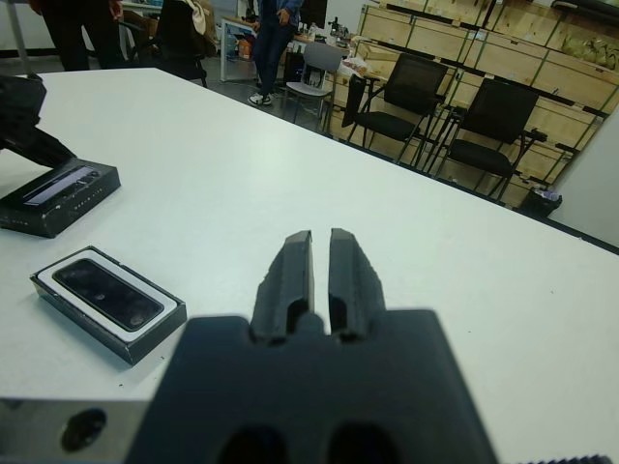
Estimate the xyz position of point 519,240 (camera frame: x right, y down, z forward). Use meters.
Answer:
(0.334, -0.013, 0.477)

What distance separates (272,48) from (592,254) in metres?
3.085

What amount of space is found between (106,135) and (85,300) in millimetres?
366

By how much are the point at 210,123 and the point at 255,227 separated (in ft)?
1.167

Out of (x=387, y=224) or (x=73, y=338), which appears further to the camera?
(x=387, y=224)

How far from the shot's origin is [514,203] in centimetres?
247.5

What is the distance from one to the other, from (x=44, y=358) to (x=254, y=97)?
3341 millimetres

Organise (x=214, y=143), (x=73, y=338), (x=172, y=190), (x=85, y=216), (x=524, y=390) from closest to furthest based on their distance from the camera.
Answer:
(x=73, y=338)
(x=524, y=390)
(x=85, y=216)
(x=172, y=190)
(x=214, y=143)

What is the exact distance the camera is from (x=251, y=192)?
413 millimetres

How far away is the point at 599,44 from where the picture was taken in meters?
1.850

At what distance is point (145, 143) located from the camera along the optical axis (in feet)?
1.500

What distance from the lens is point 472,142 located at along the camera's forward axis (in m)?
2.374

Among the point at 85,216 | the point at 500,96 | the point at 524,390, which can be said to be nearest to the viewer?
the point at 524,390

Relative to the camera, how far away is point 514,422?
0.230 m

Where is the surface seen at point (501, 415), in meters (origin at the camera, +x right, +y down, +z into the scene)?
(0.149, 0.137, 0.233)

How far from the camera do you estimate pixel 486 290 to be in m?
0.355

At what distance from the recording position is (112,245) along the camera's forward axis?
28.1 centimetres

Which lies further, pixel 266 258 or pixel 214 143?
pixel 214 143

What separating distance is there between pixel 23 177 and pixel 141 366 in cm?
30.6

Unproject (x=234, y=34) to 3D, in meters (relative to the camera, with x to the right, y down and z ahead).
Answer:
(-1.066, -2.692, 3.587)

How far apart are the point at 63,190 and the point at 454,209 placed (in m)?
0.550

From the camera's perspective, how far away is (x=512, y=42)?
2.059 m
